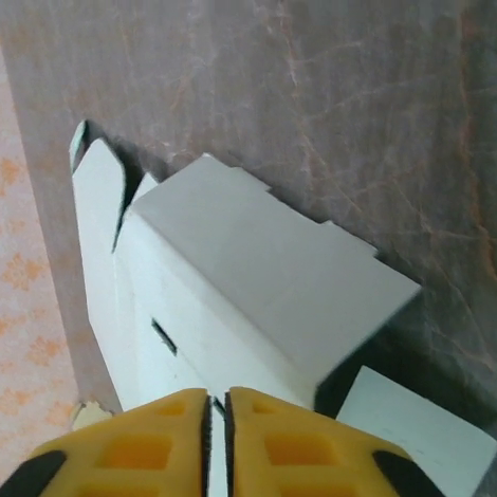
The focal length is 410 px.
camera depth of the paper box at (267, 280): 120 millimeters
the paper box at (267, 280) left/right from fingers: right: 14 millimeters
